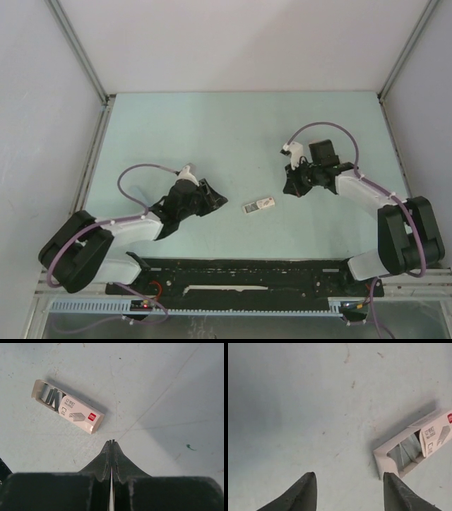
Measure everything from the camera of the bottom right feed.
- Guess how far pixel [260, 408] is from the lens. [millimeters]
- The camera sees pixel [260, 408] at a depth of 160 millimeters.
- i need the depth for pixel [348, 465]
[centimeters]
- The depth of pixel [348, 465] is 20.8 centimeters.
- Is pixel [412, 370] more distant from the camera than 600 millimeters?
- no
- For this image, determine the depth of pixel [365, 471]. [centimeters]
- The z-distance from the camera to pixel [365, 471] is 22.1 centimeters.
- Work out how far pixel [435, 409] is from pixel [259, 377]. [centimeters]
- Pixel [435, 409] and pixel [259, 377] sit about 18.7 centimeters from each other.
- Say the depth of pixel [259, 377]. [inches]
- Pixel [259, 377] sits 6.2 inches from the camera.
